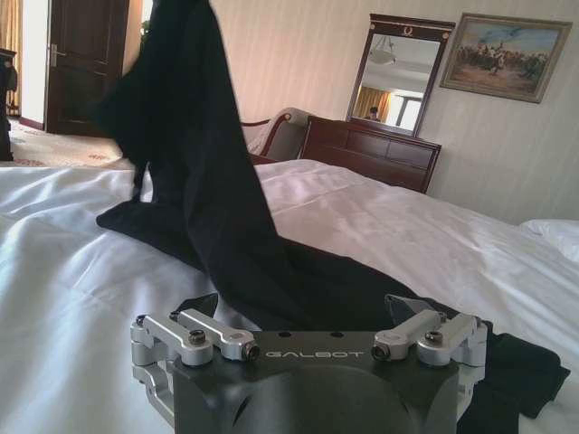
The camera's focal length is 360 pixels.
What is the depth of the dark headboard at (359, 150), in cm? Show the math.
True size: about 111.8 cm
Opposite edges: (305, 137), (433, 168)
Apparent size = sqrt((433 - 305)^2 + (168 - 137)^2) = 132 px
Depth = focal length * true size / apparent size = 360 * 111.8 / 132 = 304.9 cm
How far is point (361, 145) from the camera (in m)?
3.03
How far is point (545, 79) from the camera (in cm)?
283.4
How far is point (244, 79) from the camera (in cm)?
385.2
